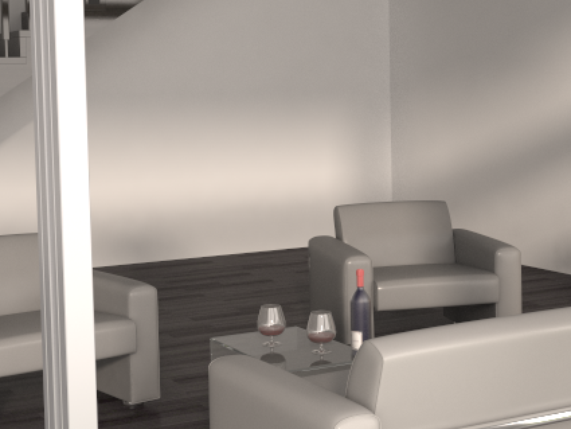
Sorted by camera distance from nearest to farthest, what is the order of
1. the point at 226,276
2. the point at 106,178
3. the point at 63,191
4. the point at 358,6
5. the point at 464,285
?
the point at 63,191 → the point at 464,285 → the point at 226,276 → the point at 106,178 → the point at 358,6

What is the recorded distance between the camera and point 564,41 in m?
8.23

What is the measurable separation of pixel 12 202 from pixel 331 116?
2.77 metres

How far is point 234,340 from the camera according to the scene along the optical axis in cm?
489

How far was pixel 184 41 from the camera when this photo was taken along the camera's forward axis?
9453mm

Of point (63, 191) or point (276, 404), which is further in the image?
point (276, 404)

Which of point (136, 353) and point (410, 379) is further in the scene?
point (136, 353)

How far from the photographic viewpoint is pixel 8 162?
8925 mm

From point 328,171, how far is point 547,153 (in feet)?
7.37

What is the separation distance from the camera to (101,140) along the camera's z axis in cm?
923

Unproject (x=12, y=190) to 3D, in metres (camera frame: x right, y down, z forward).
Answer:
(-2.02, -0.18, 8.96)

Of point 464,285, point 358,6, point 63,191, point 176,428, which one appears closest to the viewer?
point 63,191

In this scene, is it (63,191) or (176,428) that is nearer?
(63,191)

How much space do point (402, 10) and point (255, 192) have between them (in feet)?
6.59

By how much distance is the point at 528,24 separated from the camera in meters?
8.57

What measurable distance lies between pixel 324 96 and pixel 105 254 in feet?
7.50

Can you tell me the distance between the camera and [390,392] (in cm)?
317

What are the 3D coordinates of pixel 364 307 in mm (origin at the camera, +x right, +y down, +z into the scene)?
(327, 379, 4896)

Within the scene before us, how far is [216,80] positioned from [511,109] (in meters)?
2.39

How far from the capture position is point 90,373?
226cm

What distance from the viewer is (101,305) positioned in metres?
5.34

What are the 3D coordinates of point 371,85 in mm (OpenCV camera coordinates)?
(747, -1119, 10264)

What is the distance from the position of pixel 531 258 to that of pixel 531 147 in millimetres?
828
